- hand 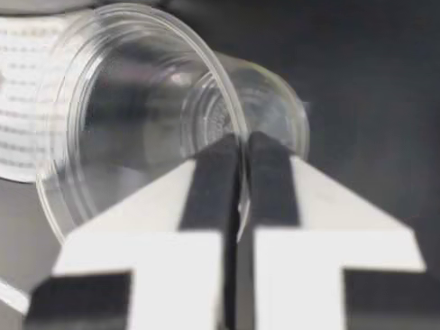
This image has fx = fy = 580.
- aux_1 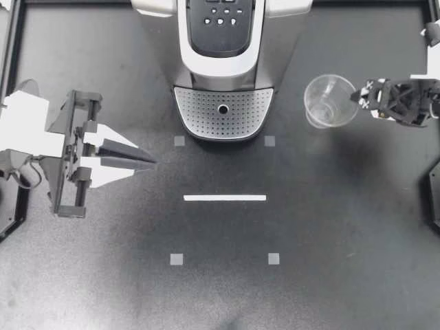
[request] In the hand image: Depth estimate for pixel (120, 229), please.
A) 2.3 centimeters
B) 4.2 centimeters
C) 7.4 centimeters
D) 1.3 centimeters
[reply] C) 7.4 centimeters
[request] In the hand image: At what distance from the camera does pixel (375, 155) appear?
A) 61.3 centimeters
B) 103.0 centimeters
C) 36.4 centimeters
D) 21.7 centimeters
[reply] D) 21.7 centimeters
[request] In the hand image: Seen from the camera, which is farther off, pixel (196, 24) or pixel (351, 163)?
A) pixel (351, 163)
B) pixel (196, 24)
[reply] B) pixel (196, 24)
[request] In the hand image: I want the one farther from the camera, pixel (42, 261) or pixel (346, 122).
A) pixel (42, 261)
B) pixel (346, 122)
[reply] A) pixel (42, 261)
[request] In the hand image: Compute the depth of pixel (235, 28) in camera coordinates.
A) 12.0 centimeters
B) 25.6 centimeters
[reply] B) 25.6 centimeters
